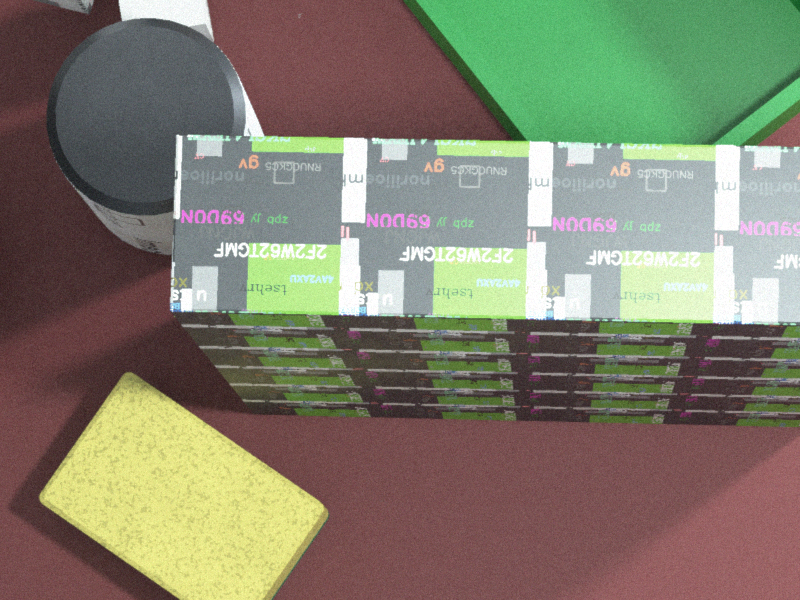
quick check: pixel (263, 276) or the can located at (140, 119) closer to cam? pixel (263, 276)
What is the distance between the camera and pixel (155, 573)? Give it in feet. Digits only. 4.5
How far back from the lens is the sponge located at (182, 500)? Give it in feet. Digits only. 4.5
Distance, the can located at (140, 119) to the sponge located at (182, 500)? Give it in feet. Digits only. 0.5
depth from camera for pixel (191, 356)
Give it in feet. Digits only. 4.7
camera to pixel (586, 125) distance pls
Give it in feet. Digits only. 4.7
